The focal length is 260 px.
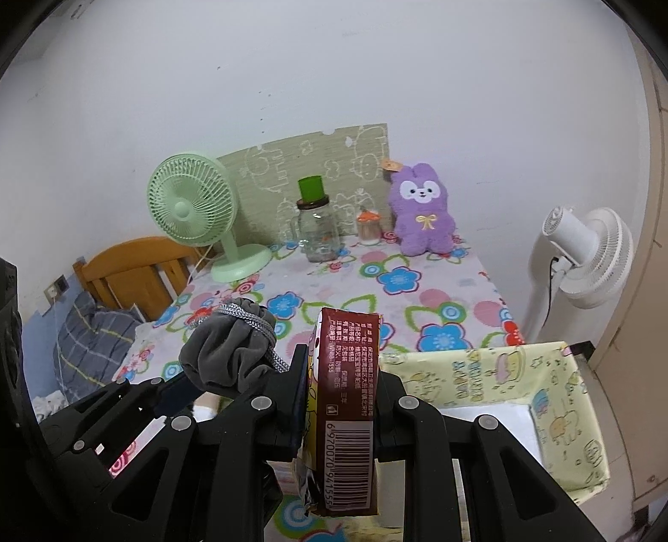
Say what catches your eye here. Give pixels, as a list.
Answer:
- box [548,391]

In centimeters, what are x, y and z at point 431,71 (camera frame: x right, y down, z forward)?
(22.8, -47.5, 45.4)

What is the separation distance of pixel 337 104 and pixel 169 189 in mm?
417

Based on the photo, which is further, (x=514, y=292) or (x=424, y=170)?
(x=514, y=292)

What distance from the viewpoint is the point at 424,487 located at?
0.135ft

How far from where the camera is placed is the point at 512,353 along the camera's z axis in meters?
0.18

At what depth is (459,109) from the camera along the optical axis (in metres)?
0.49

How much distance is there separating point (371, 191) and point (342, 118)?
0.20 m

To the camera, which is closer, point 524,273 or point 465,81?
point 465,81

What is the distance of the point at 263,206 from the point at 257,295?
0.29 metres

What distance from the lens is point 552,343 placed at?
6.86 inches

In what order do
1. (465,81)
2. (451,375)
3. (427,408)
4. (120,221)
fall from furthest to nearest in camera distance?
(120,221), (465,81), (451,375), (427,408)

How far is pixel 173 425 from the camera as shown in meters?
0.06

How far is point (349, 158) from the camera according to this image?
23.53 inches

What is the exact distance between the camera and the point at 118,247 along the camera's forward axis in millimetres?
763

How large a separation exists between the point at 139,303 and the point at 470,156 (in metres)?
1.30

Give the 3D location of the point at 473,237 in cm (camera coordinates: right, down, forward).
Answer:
(38.7, -9.9, 65.5)

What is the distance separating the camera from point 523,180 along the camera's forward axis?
1.789ft
